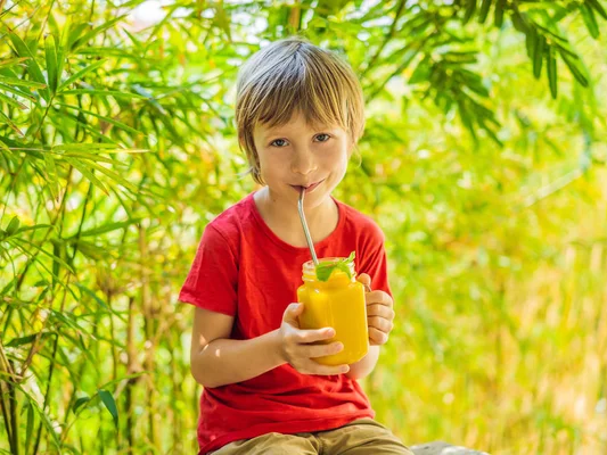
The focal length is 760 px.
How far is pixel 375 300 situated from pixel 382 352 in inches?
39.0

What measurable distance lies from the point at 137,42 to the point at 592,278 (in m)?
1.53

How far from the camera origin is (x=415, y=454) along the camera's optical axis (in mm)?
1300

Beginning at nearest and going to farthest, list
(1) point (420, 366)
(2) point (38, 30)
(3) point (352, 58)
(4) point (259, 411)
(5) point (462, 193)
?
(4) point (259, 411) < (2) point (38, 30) < (3) point (352, 58) < (5) point (462, 193) < (1) point (420, 366)

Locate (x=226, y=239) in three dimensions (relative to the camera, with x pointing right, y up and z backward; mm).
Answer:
(-110, -17, -1082)

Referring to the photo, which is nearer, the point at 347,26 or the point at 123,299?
the point at 347,26

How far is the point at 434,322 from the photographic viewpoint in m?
2.04

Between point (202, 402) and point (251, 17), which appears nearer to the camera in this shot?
point (202, 402)

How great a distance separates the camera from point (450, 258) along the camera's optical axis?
85.5 inches

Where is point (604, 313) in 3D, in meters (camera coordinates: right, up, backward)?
(0.88, -0.25, -2.23)

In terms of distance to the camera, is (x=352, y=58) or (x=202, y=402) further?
(x=352, y=58)

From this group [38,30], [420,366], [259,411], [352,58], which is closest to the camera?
[259,411]

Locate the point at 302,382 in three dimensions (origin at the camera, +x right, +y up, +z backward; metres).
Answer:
(0.00, -0.22, -1.08)

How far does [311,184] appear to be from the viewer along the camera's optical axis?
103cm

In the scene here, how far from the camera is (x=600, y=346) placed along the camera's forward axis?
225 centimetres

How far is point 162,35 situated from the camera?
4.98 ft

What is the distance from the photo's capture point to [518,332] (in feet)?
7.51

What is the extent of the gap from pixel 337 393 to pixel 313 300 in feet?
0.92

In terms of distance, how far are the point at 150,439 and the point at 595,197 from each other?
1.48m

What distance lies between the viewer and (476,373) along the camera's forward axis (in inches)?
89.8

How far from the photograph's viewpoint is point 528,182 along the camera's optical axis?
227cm

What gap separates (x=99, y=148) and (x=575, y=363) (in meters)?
1.77

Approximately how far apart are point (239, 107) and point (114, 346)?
54 cm
